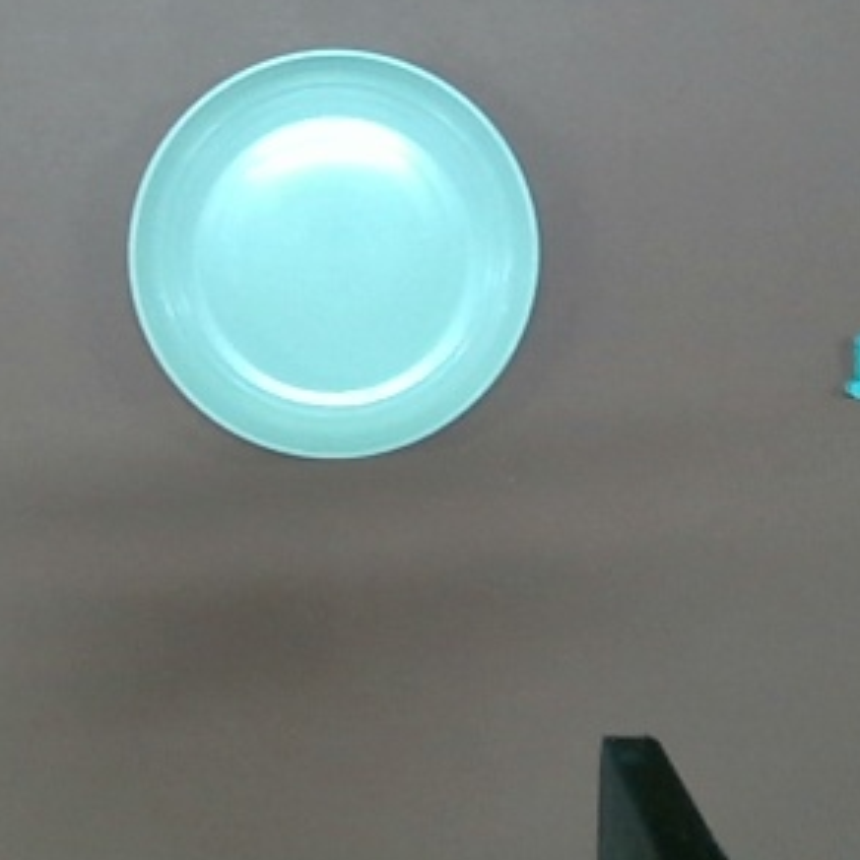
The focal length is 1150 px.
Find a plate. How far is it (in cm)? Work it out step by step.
Pixel: (332, 220)
Edge pixels: (131, 254), (536, 254)
Size in the image = 536 - 131 = 405 px
Actual size ≈ 19.6 cm
Distance = focal length * actual size / size in the image = 1150 * 19.6 / 405 = 55.7 cm
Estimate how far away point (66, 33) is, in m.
0.56
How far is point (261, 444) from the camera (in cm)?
56.3
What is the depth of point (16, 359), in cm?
57.8
